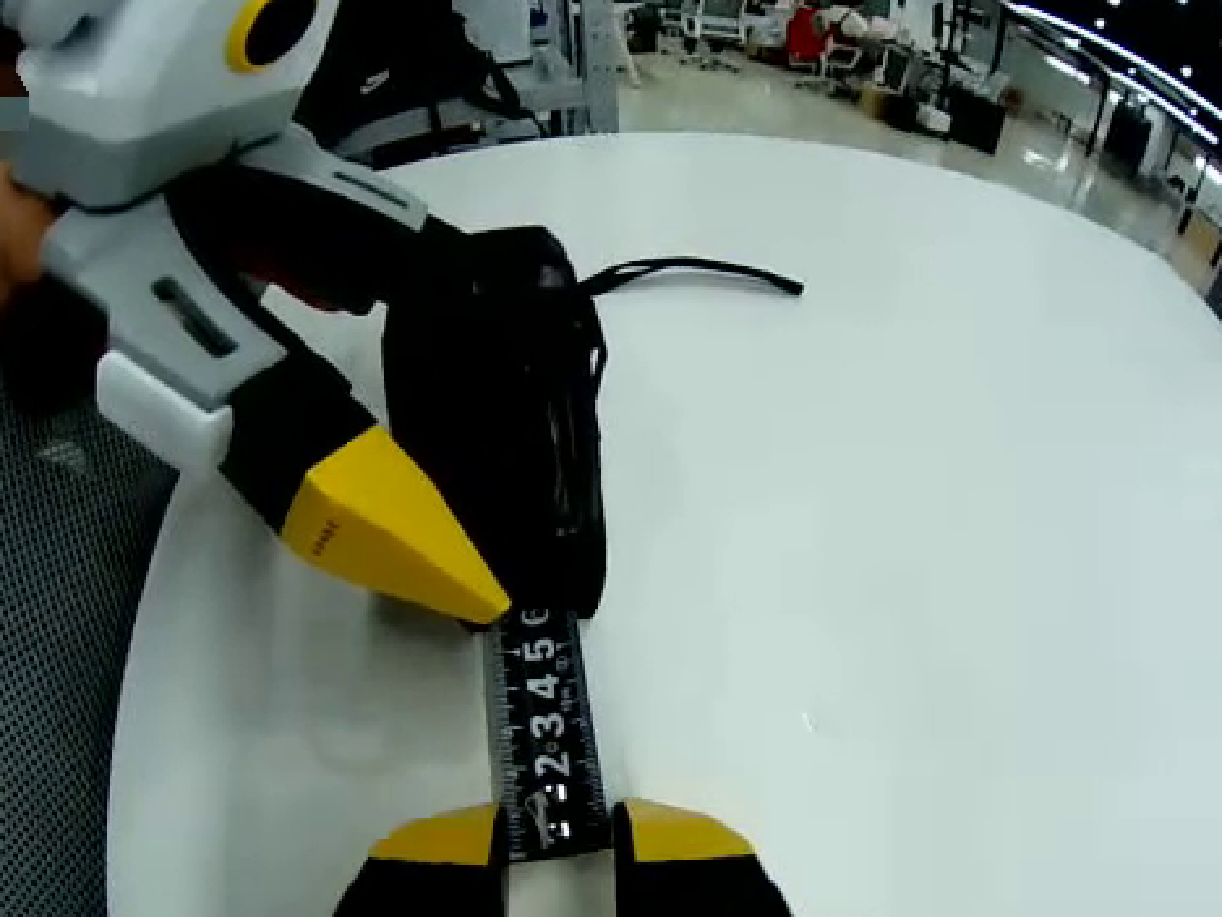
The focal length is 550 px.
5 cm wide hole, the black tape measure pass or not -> yes
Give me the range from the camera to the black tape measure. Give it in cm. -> 12.5
